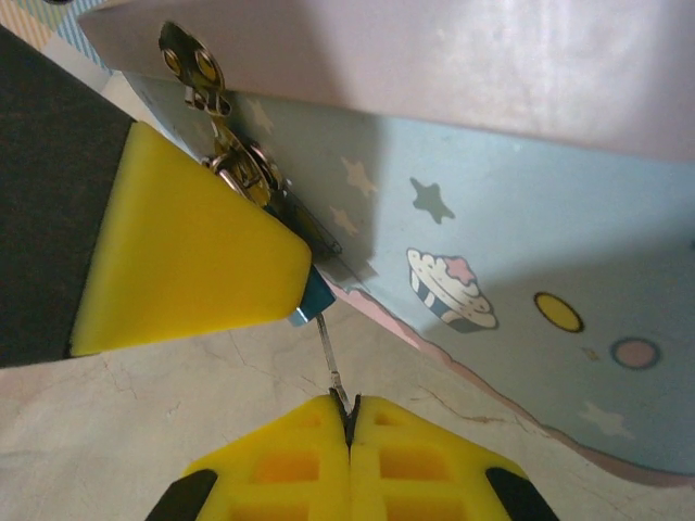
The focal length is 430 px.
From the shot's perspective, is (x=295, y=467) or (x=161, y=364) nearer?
(x=295, y=467)

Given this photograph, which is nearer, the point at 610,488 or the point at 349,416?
the point at 349,416

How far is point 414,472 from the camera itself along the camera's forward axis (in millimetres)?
73

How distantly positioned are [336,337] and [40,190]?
0.13 metres

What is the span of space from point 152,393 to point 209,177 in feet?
0.66

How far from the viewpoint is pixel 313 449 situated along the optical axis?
0.231 ft

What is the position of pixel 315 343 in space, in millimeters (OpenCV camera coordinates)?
(-11, 34, 180)

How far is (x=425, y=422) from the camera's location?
0.08 meters

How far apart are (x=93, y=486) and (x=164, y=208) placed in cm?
23.6

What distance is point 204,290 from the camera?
7.4cm

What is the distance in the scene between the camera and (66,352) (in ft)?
0.20

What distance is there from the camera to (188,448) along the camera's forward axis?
19.9cm

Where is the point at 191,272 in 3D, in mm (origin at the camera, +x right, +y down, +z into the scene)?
(-25, 2, 71)

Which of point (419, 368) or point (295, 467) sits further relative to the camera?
point (419, 368)

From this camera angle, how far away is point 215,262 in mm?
75

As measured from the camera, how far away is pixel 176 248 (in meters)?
0.07
